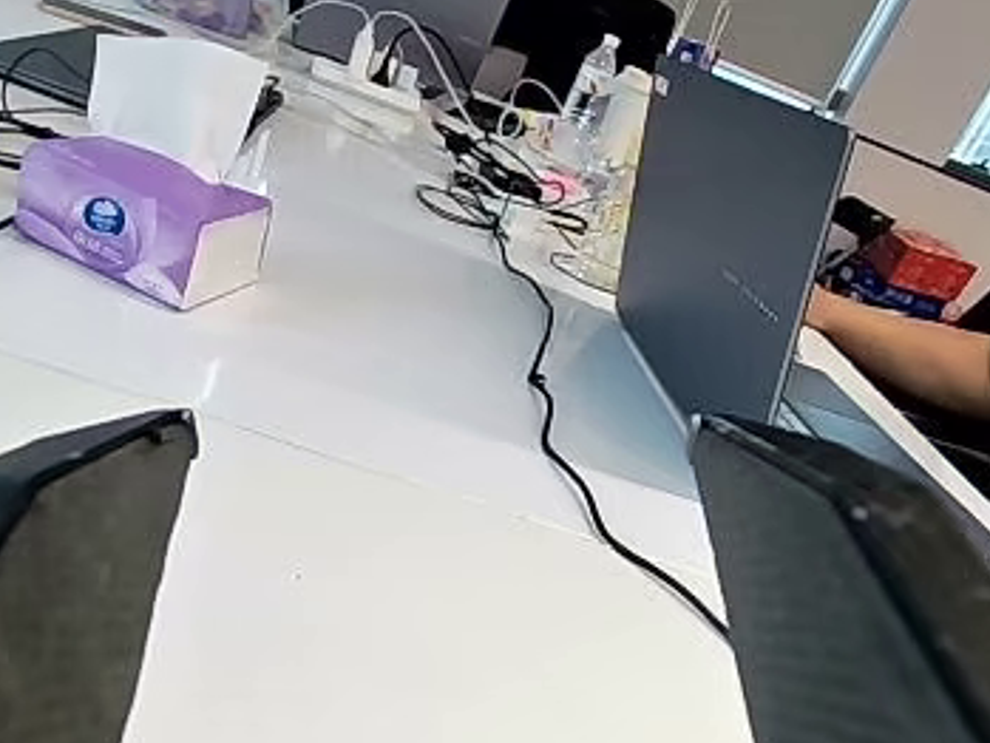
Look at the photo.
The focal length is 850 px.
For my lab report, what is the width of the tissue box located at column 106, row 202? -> 8.0 cm
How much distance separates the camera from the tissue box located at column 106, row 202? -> 50.6 cm
